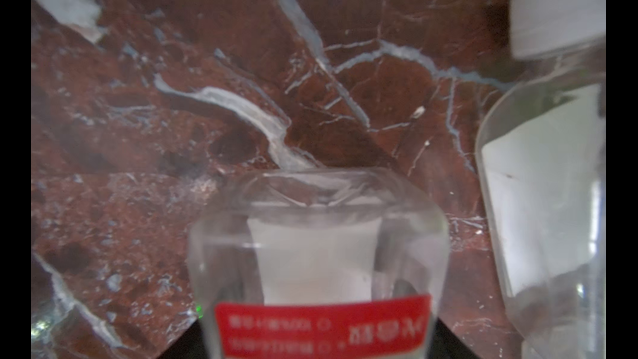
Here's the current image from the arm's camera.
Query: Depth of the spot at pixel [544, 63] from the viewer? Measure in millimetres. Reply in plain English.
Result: The depth at the spot at pixel [544, 63] is 81 mm.
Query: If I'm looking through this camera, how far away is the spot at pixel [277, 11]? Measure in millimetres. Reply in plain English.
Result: From the lens, the spot at pixel [277, 11] is about 67 mm away.
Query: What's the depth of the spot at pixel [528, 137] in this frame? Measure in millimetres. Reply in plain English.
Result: Relative to the camera, the spot at pixel [528, 137] sits at a depth of 90 mm.
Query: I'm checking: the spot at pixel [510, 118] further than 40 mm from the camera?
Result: Yes
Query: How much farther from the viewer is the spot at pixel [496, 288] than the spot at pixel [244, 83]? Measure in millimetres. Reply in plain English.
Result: In this image, the spot at pixel [496, 288] is behind the spot at pixel [244, 83] by roughly 43 mm.
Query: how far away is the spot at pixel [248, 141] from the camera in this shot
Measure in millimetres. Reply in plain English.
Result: Seen from the camera, the spot at pixel [248, 141] lies at a depth of 78 mm.
